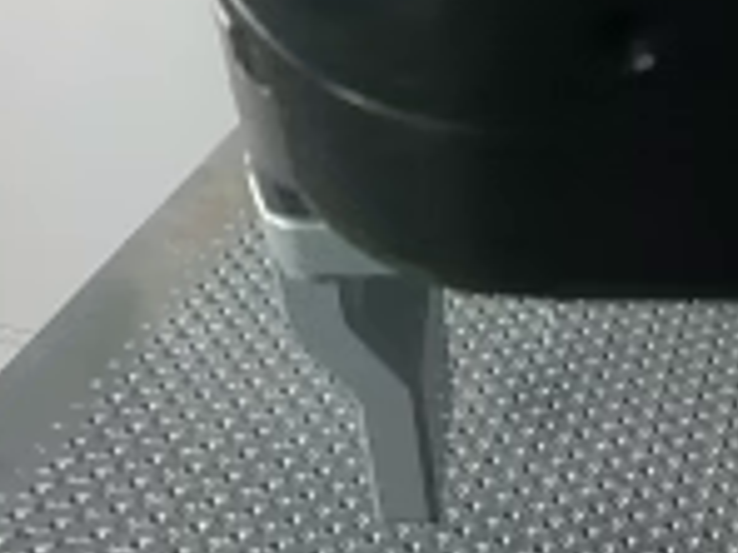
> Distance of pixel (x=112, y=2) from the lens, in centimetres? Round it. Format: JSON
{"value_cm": 177}
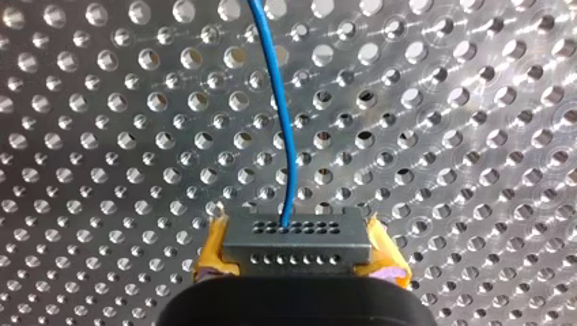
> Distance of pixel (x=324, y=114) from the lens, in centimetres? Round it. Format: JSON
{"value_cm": 19}
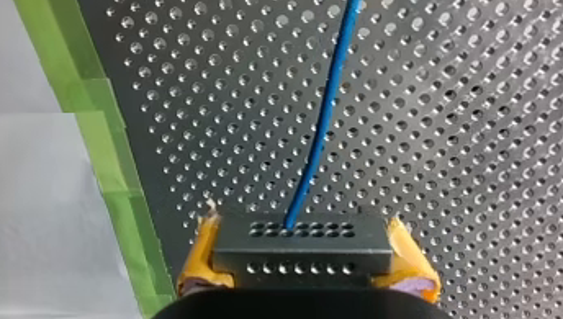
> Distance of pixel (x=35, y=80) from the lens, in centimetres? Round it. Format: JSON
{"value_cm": 42}
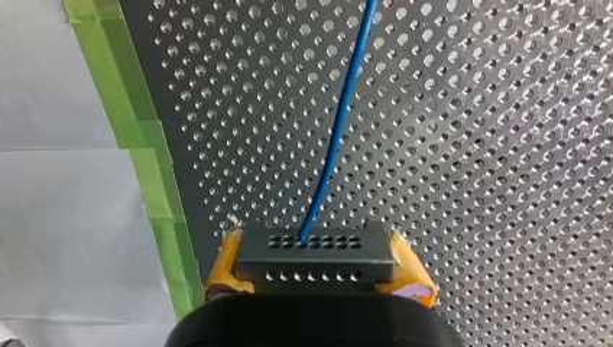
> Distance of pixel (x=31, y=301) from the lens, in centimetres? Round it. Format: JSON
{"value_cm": 57}
